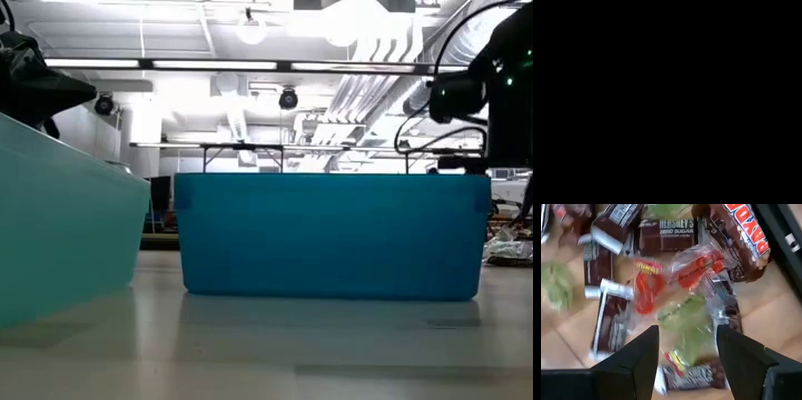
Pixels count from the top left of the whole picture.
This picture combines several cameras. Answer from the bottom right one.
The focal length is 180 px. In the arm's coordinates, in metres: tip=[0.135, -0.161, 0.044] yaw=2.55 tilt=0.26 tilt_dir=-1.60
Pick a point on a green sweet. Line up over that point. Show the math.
Green sweet: pixel (684, 313)
Where the gripper would land: (693, 313)
Gap right in the picture ≈ -0.009 m
Gap up in the picture ≈ 0.000 m
Picture right, in the arm's axes = (cos(yaw), sin(yaw)) = (cos(2.55), sin(2.55)) = (-0.830, 0.558)
Picture up, in the arm's axes = (-sin(yaw), cos(yaw)) = (-0.558, -0.830)
Move = gap right × picture right + gap up × picture up = -0.009 × (-0.830, 0.558) + 0.000 × (-0.558, -0.830) = (0.007, -0.005) m
Goal = tip + move = (0.135, -0.161) + (0.007, -0.005) = (0.142, -0.166) m
Distance to move = √(0.007² + (-0.005)²) = 0.009 m
Lined up before the move (within 0.02 m)? 0.009 < 0.02, so yes
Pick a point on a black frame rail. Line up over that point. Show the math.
Black frame rail: pixel (801, 264)
Where the gripper would land: (693, 313)
Gap right in the picture ≈ 0.084 m
Gap up in the picture ≈ 0.044 m
Picture right, in the arm's axes = (cos(yaw), sin(yaw)) = (cos(2.55), sin(2.55)) = (-0.830, 0.558)
Picture up, in the arm's axes = (-sin(yaw), cos(yaw)) = (-0.558, -0.830)
Move = gap right × picture right + gap up × picture up = 0.084 × (-0.830, 0.558) + 0.044 × (-0.558, -0.830) = (-0.094, 0.010) m
Goal = tip + move = (0.135, -0.161) + (-0.094, 0.010) = (0.041, -0.151) m
Distance to move = √((-0.094)² + 0.010²) = 0.095 m
Lined up before the move (within 0.02 m)? 0.095 ≥ 0.02, so no
